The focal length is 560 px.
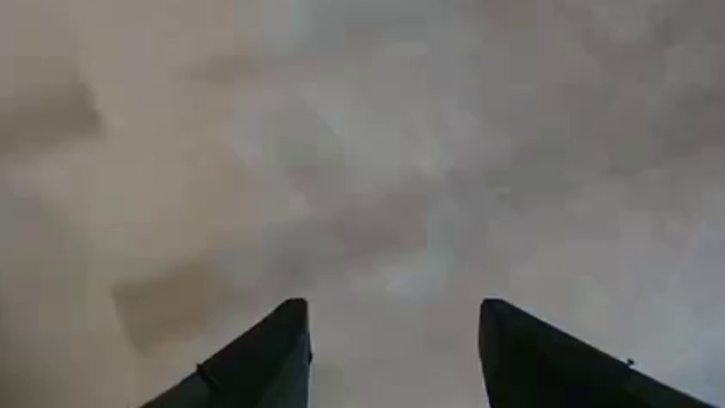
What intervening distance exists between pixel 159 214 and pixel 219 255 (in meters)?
0.022

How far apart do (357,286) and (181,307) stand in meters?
0.055

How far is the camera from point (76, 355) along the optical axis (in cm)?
16.7

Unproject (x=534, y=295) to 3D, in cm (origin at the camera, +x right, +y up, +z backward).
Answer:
(5.5, -2.9, -17.9)

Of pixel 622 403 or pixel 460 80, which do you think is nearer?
pixel 622 403

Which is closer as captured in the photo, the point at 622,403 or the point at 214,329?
the point at 622,403

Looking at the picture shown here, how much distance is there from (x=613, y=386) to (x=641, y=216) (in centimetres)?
12.8

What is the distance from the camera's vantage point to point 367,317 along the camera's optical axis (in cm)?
17.5

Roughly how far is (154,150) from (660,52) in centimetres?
16.1

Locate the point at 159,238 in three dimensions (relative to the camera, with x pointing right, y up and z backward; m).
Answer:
(-0.062, -0.011, -0.169)

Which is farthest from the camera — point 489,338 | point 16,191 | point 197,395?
point 16,191

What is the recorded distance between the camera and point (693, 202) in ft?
0.600

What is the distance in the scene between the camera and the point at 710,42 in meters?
0.182

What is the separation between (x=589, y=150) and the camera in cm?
18.0

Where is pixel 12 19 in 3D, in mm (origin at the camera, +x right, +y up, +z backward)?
(-104, 55, -165)

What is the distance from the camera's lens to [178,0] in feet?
0.553

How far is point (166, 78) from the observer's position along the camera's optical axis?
0.169 meters

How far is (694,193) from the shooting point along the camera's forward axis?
0.183 m

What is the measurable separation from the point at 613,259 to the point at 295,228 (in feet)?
0.338

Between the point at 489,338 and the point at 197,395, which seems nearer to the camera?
the point at 197,395

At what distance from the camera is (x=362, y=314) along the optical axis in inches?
6.87

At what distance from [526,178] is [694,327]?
7.6 centimetres

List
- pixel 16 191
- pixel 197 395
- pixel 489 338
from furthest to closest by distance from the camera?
1. pixel 16 191
2. pixel 489 338
3. pixel 197 395
